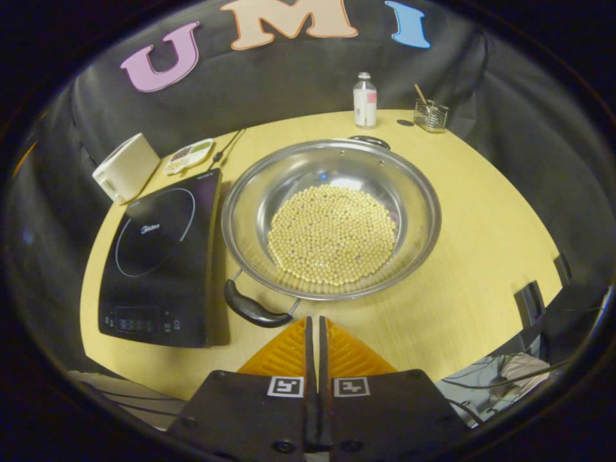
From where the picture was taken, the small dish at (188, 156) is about 506 mm away.
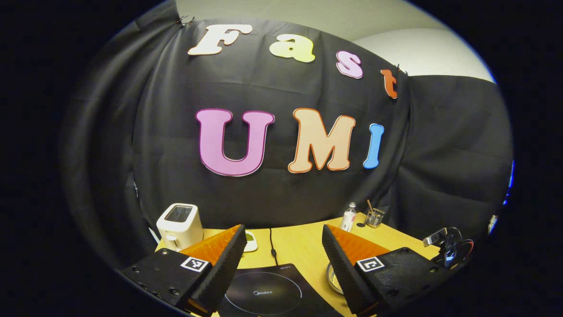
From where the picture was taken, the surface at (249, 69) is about 524 mm away.
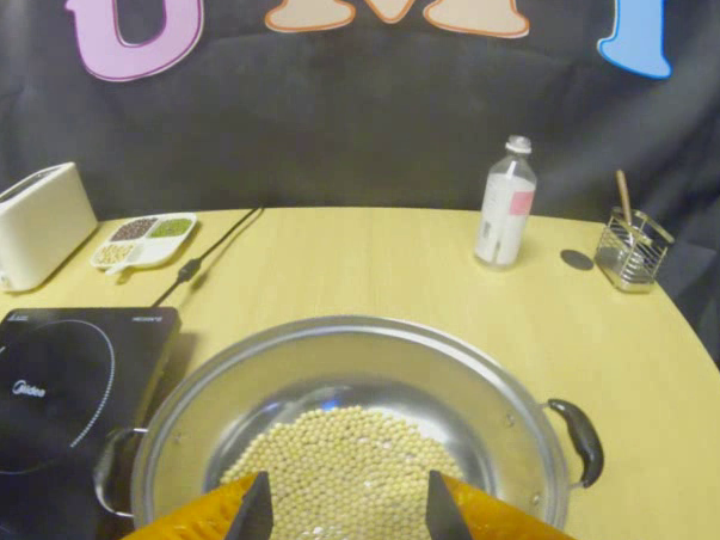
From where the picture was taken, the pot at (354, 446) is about 276 mm away.
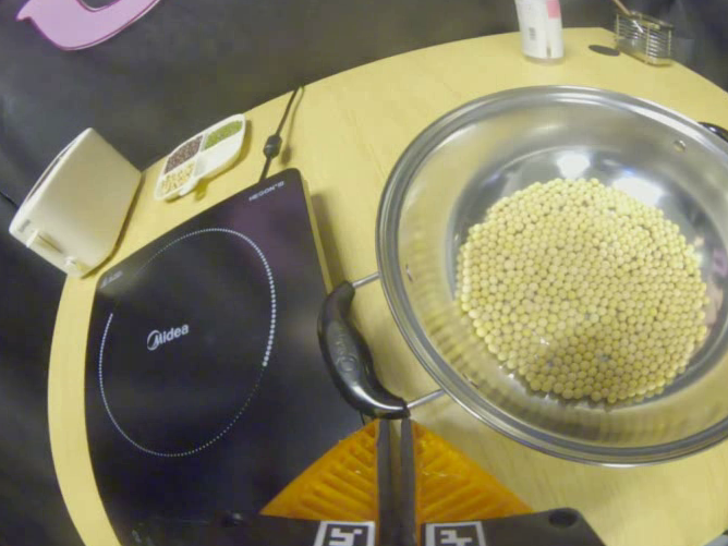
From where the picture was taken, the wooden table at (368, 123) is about 390 mm away.
